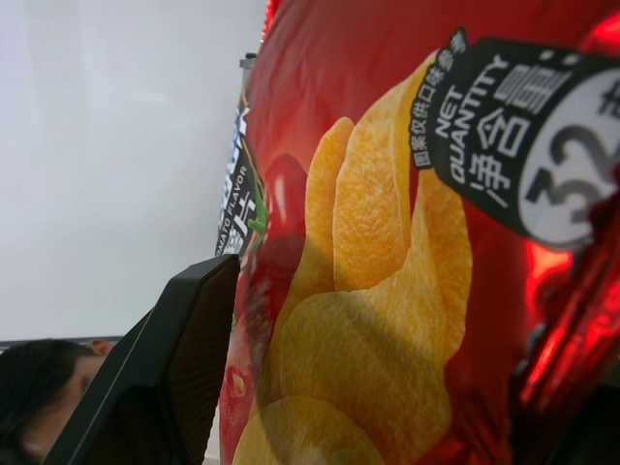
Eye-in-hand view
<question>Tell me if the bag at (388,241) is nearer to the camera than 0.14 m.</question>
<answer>yes</answer>
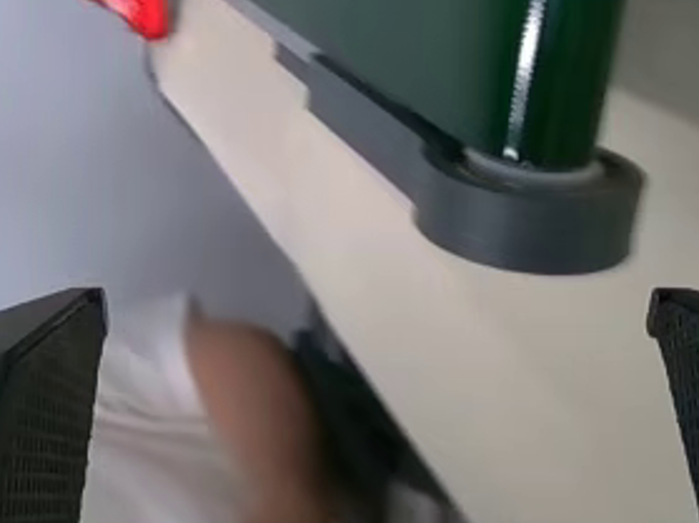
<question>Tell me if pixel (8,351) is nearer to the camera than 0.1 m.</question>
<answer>yes</answer>
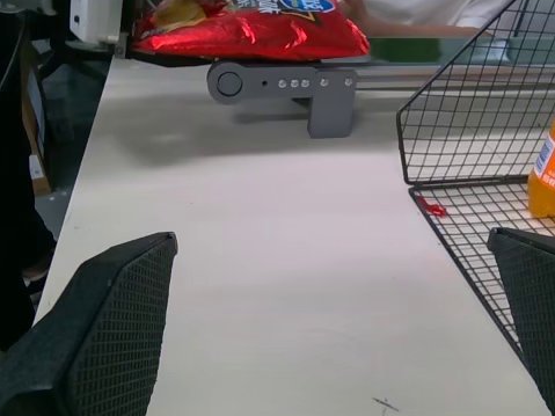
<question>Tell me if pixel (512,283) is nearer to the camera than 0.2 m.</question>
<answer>yes</answer>
